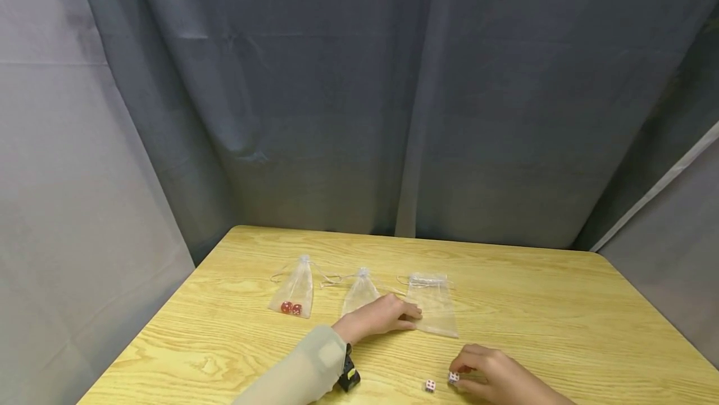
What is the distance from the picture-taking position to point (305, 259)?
1.966ft

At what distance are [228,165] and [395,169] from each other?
15.87 inches

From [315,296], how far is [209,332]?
208 millimetres

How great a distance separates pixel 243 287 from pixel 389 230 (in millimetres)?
424

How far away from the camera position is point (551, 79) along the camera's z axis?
1.619ft

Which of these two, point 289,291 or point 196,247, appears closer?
point 289,291

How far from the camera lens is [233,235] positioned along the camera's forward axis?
2.561 ft

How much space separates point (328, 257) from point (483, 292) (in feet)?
1.18

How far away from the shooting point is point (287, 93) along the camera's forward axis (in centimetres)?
53.7

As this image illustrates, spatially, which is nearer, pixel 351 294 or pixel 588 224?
pixel 351 294

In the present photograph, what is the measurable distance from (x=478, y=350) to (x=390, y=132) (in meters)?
0.45

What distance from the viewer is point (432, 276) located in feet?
1.97

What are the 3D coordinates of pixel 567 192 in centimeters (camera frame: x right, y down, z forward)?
(50.2, -2.2, 63.6)

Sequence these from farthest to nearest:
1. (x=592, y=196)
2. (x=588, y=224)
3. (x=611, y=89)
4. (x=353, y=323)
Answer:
(x=588, y=224), (x=592, y=196), (x=611, y=89), (x=353, y=323)

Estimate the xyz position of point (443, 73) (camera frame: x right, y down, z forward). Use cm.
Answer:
(17.1, -26.0, 50.2)

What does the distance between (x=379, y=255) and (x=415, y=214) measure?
0.15m

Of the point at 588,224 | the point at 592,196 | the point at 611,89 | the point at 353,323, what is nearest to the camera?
the point at 353,323

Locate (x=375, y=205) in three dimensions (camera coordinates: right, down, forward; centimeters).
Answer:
(6.6, 1.3, 70.8)

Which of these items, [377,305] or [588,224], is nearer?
[377,305]

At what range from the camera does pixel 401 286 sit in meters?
0.59

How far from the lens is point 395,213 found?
0.77m

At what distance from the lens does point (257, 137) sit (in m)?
0.60

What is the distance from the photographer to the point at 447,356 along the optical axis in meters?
0.46
